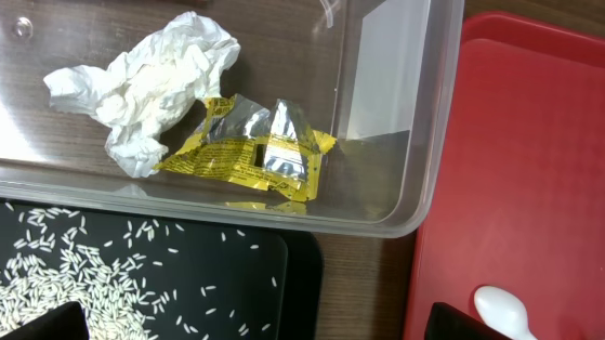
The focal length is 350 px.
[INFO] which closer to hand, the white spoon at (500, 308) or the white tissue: The white tissue.
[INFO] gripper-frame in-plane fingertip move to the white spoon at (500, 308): Right: 0.188 metres, down: 0.125 metres.
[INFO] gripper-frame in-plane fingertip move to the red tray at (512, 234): Right: 0.204 metres, down: 0.079 metres.
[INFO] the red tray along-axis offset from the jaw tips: 0.168 metres.
